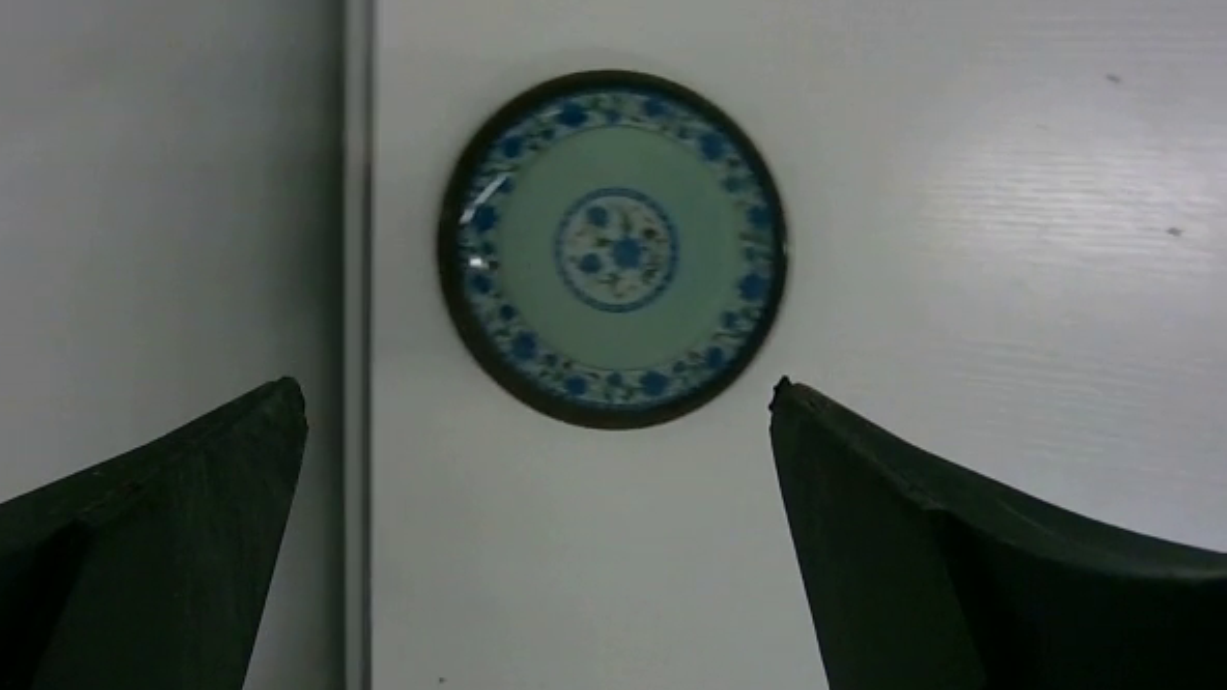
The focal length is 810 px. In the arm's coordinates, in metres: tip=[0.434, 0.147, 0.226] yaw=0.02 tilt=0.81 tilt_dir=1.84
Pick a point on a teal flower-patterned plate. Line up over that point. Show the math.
Teal flower-patterned plate: pixel (612, 218)
Spot straight below the gripper: (676, 297)
Gap right in the image ≈ -0.027 m
Gap up in the image ≈ 0.034 m
Image right, in the arm's axes = (cos(yaw), sin(yaw)) = (cos(0.02), sin(0.02)) = (1.000, 0.020)
Image up, in the arm's axes = (-sin(yaw), cos(yaw)) = (-0.020, 1.000)
Move = gap right * image right + gap up * image up = -0.027 * (1.000, 0.020) + 0.034 * (-0.020, 1.000) = (-0.028, 0.033) m
Target = tip + move = (0.434, 0.147) + (-0.028, 0.033) = (0.406, 0.180) m
Distance to move = sqrt((-0.028)^2 + 0.033^2) = 0.043 m
Lined up already (within 0.02 m)? 0.043 >= 0.02, so no
